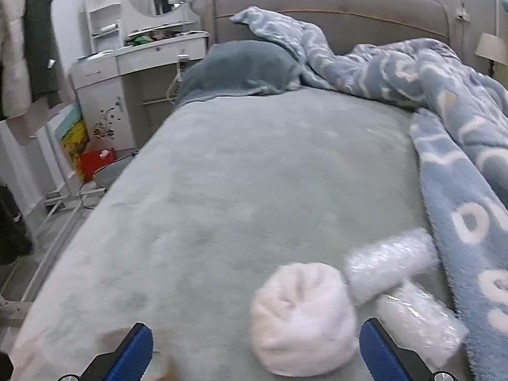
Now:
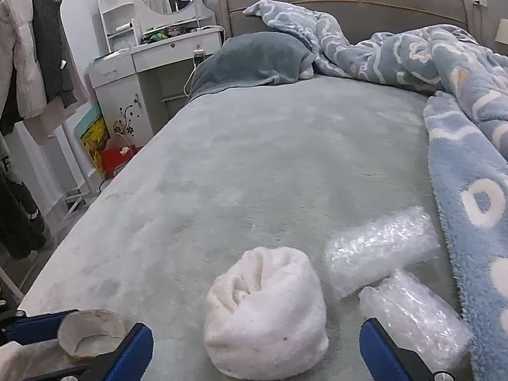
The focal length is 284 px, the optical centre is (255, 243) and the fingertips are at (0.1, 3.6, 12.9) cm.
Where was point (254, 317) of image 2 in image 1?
[308, 323]
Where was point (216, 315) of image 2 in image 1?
[271, 324]
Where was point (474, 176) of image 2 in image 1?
[462, 199]
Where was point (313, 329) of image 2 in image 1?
[350, 330]
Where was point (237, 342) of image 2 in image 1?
[295, 345]
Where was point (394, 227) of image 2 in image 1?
[403, 245]
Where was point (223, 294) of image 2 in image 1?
[273, 305]
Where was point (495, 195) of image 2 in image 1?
[481, 217]
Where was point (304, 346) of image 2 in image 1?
[343, 344]
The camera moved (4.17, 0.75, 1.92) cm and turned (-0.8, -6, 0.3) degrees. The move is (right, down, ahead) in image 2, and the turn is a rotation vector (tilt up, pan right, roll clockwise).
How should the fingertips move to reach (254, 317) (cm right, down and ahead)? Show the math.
In image 1: (308, 323)
Lens distortion: small
Corrected for the turn = (308, 323) rotated by (0.8, 6, -0.3) degrees = (340, 320)
Shift in x = 340 - 254 = 86 px
Pixels from centre = 340 - 255 = 85 px
Depth = (focal length × move right - pixels from centre × move ahead) / shift = (284 × 4.17 - 85 × 1.92) / 86 = (1184.28 - 163.2) / 86 = 1021.08 / 86 = 11.9 cm
Right of the camera = (x - centre x) × depth / focal length = (254 - 255) × 11.9 / 284 = 0.0 cm
Down from the camera = (y - centre y) × depth / focal length = (317 - 243) × 11.9 / 284 = 3.1 cm
Offset = (right, down, depth) - fingertips = (0.0, 3.1, 11.9) - (0.1, 3.6, 12.9) = (-0.1, -0.5, -1.0) cm
Would the fingertips close on that exact spot? yes
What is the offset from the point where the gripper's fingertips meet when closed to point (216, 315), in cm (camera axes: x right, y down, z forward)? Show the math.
In image 1: (271, 324)
Lens distortion: small
Corrected for the turn = (271, 324) rotated by (0.8, 6, -0.3) degrees = (301, 320)
Shift in x = 301 - 216 = 85 px
Pixels from centre = 301 - 255 = 46 px
Depth = (focal length × move right - pixels from centre × move ahead) / shift = (284 × 4.17 - 46 × 1.92) / 85 = (1184.28 - 88.32) / 85 = 1095.96 / 85 = 12.9 cm
Right of the camera ≈ -1.8 cm
Down from the camera ≈ 3.4 cm
Offset = (right, down, depth) - fingertips = (-1.8, 3.4, 12.9) - (0.1, 3.6, 12.9) = (-1.9, -0.2, 0.0) cm
Would the fingertips close on that exact spot? yes
